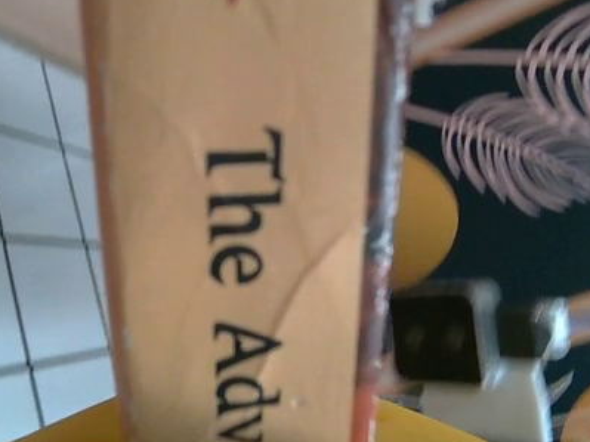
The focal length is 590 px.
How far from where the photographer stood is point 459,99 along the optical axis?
696 mm

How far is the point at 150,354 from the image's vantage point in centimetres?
4.9

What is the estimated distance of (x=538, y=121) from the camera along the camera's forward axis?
665mm

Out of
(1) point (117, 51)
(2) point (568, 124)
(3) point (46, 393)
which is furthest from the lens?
(2) point (568, 124)

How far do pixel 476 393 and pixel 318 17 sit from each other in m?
0.236

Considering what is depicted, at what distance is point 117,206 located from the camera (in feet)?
0.145

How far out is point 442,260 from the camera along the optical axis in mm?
687

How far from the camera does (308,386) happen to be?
5.2 centimetres

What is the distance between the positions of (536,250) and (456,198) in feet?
0.330

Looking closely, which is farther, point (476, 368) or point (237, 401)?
point (476, 368)

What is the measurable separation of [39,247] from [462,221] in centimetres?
45.6

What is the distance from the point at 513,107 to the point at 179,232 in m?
0.692

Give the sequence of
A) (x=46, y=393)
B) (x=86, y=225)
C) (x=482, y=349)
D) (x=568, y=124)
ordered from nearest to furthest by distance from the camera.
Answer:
1. (x=482, y=349)
2. (x=46, y=393)
3. (x=86, y=225)
4. (x=568, y=124)

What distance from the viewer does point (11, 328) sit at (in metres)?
0.411

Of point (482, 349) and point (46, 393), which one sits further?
point (46, 393)

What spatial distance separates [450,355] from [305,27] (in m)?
0.227

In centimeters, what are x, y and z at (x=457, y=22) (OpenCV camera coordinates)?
(19.3, -23.7, 70.4)

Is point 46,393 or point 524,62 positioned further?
point 524,62

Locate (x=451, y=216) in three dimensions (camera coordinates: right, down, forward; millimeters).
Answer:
(179, -6, 689)

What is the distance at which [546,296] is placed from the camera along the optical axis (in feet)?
2.128

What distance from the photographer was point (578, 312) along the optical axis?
24.96 inches

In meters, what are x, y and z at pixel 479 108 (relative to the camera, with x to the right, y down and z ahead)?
(0.212, -0.130, 0.688)
